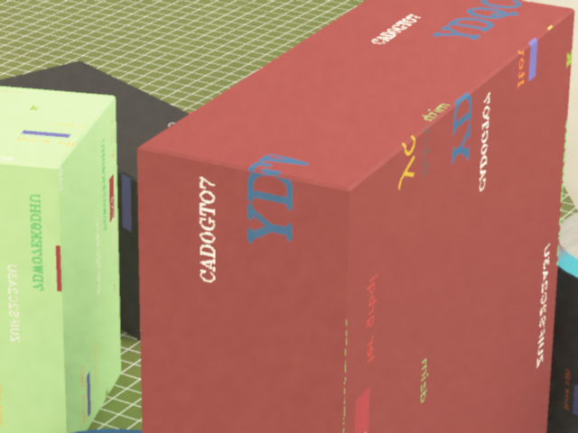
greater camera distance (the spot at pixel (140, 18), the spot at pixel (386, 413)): the spot at pixel (140, 18)
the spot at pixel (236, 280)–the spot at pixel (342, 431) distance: 4.7 centimeters
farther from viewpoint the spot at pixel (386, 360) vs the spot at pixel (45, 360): the spot at pixel (45, 360)
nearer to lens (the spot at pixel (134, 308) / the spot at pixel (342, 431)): the spot at pixel (342, 431)
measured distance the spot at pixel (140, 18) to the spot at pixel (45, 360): 54.0 centimeters
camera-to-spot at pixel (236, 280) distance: 55.5 centimeters
